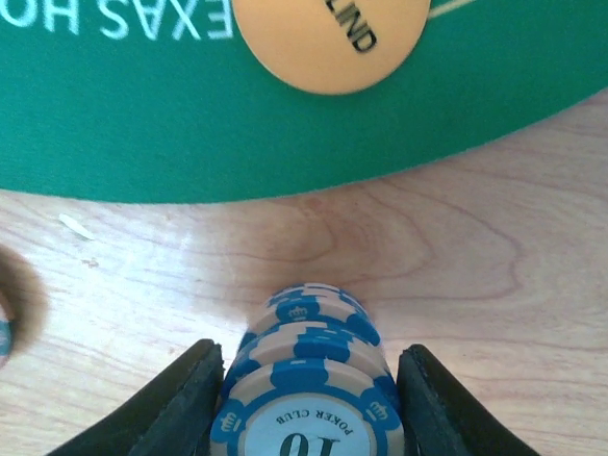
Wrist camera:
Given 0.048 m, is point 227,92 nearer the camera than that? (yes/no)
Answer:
No.
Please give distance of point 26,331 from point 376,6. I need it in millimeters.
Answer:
137
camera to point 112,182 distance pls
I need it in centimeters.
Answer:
11.3
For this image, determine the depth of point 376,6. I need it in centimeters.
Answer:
9.8
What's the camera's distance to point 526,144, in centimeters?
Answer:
11.2
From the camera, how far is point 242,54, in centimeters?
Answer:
10.4
